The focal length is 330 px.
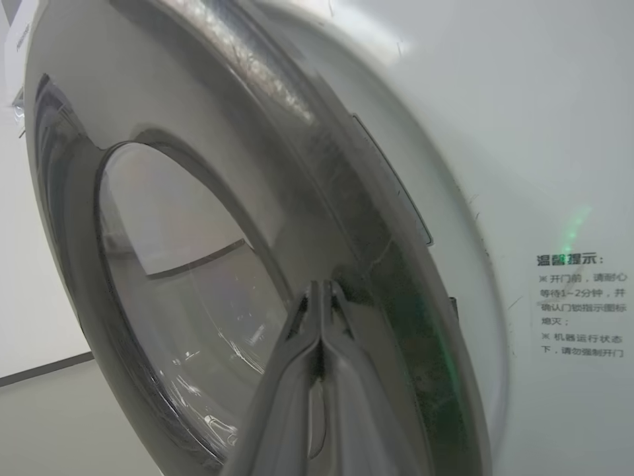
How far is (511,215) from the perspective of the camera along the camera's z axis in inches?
6.82

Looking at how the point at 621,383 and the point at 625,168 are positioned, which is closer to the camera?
the point at 625,168

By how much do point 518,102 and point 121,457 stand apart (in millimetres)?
1123

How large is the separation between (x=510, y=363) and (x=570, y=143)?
5.16 inches

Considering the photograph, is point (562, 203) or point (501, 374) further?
point (501, 374)

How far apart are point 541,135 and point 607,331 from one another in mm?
101

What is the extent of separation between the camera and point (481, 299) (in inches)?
7.81

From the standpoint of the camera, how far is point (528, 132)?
6.01 inches

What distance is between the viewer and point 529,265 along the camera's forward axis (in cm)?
17.3

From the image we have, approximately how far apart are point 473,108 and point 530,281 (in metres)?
0.096

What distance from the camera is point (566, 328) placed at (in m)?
0.165

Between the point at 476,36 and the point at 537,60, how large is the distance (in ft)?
0.096

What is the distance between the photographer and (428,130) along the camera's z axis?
185 millimetres

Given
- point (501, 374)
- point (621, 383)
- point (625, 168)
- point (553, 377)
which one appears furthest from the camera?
point (501, 374)

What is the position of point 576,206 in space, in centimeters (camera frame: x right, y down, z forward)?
(11.8, -1.4, 14.8)

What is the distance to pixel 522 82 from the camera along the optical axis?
0.147 metres

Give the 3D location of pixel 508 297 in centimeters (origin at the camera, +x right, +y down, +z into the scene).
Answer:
(11.1, 3.4, 18.6)

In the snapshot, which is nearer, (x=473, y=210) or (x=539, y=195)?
(x=539, y=195)

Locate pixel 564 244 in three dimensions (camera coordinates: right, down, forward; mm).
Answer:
(119, 3, 156)

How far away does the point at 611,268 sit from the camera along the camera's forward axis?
0.479 feet

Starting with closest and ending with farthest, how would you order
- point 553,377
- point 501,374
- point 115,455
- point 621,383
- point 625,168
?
point 625,168
point 621,383
point 553,377
point 501,374
point 115,455

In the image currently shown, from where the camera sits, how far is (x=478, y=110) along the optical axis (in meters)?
0.167

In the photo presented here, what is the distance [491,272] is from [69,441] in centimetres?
120.5
